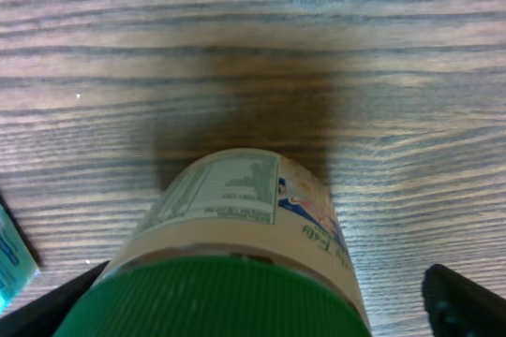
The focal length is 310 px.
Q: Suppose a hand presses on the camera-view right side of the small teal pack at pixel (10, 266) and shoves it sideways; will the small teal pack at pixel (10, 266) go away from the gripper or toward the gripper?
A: Away from the gripper
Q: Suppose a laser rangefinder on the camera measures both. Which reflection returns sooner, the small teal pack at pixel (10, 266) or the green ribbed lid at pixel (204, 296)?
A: The green ribbed lid
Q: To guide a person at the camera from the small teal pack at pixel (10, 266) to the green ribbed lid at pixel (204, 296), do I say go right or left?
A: Right
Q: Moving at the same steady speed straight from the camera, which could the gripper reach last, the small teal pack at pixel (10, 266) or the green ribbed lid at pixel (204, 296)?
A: The small teal pack
